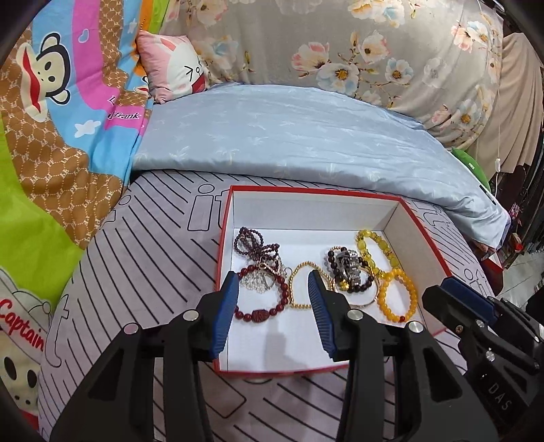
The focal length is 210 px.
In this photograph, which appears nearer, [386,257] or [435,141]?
[386,257]

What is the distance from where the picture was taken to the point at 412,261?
0.221m

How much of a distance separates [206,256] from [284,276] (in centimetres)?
9.0

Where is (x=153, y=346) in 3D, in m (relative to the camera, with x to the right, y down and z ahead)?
(-0.046, 0.049, 0.060)

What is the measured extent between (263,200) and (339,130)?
0.416 metres

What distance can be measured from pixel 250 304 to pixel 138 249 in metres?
0.152

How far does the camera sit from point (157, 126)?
0.429 m

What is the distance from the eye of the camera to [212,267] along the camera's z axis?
21.9 cm

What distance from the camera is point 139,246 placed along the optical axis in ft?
0.722

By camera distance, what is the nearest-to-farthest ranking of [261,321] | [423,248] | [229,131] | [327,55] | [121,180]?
[261,321], [423,248], [121,180], [229,131], [327,55]

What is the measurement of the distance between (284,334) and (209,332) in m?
0.123

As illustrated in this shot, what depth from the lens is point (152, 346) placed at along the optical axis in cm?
6.0

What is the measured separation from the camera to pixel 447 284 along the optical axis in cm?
11.5

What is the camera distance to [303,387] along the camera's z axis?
0.443ft

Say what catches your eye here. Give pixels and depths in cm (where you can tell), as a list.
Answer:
- dark red bead bracelet [265, 314]
- orange-yellow bracelet [397, 295]
- cartoon monkey blanket [51, 135]
- gold chain bracelet [299, 306]
- floral cover [374, 44]
- light blue quilt [289, 135]: 43.3 cm

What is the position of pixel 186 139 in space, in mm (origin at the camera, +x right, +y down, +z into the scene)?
(-171, -163, 373)

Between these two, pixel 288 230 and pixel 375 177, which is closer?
pixel 288 230

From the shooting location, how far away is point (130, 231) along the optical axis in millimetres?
236
